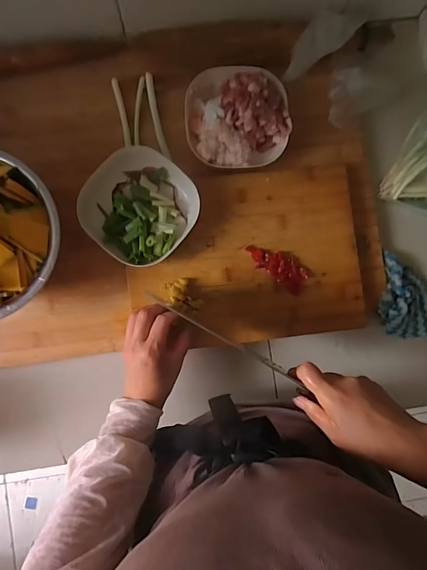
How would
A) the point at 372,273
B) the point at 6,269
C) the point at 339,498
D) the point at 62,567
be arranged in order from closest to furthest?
the point at 339,498 → the point at 62,567 → the point at 6,269 → the point at 372,273

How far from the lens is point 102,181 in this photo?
0.518m

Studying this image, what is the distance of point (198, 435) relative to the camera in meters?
0.434

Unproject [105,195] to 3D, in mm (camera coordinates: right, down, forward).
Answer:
(-149, -123, 523)

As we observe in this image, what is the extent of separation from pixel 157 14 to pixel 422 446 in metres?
0.638

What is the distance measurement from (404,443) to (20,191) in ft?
1.627

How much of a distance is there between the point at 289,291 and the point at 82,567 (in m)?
0.381

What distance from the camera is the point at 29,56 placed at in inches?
20.83

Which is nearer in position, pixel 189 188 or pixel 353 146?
pixel 189 188

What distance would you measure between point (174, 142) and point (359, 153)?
274 millimetres

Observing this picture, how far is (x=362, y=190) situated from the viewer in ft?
1.814

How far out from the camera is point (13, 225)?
0.442 m

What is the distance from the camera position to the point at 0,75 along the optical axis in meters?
0.524

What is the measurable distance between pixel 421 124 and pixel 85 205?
1.622 ft

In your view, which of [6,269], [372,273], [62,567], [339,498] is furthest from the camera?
[372,273]

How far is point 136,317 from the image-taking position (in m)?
0.469

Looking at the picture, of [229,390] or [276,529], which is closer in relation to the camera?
[276,529]

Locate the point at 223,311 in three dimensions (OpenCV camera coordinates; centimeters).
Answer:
(1.3, 3.7, 52.6)

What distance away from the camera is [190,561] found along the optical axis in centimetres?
23.3

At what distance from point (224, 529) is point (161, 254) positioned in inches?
13.23

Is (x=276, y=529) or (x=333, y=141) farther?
(x=333, y=141)

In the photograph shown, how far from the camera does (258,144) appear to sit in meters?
0.548

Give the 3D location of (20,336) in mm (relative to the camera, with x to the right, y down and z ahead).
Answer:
(-270, 72, 532)
